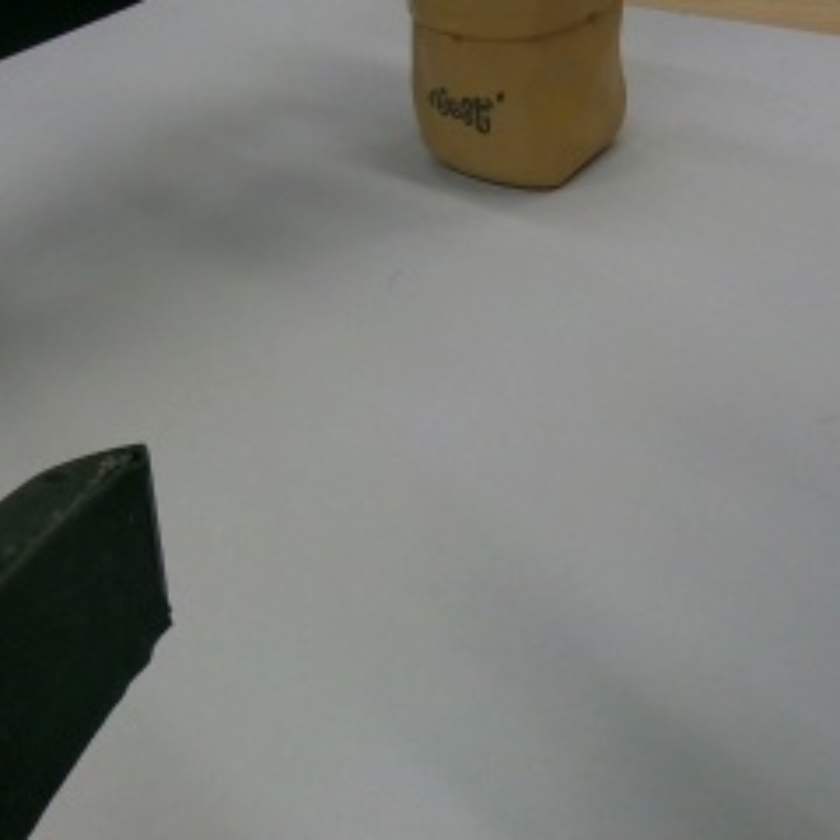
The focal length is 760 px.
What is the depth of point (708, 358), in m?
0.22
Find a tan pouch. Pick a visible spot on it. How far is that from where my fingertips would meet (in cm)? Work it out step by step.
Where the fingertips would meet: at (521, 463), depth ≈ 11.2 cm
Tan pouch: at (516, 78), depth ≈ 26.4 cm
Forward = object depth - fingertip depth = 26.4 - 11.2 = 15.2 cm
Right of the fingertips ≈ 1.0 cm
Down from the fingertips ≈ -12.5 cm
Distance = sqrt(forward^2 + right^2 + down^2) = sqrt(15.2^2 + 1.0^2 + (-12.5)^2) = 19.7 cm
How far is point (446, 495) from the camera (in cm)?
19.8
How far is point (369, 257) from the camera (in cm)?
28.2
